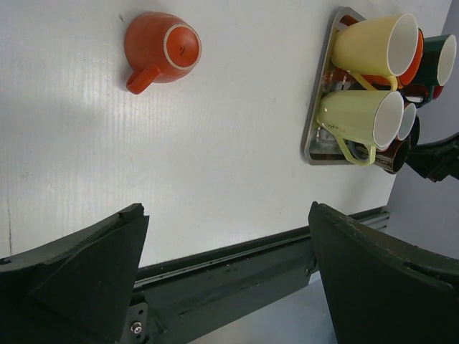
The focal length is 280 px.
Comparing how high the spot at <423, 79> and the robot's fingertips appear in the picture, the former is higher.
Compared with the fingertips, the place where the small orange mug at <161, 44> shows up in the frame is higher.
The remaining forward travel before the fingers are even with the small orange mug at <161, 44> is 15.0 centimeters.
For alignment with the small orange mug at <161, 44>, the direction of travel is left.
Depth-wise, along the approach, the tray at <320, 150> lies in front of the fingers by 28.5 centimeters.
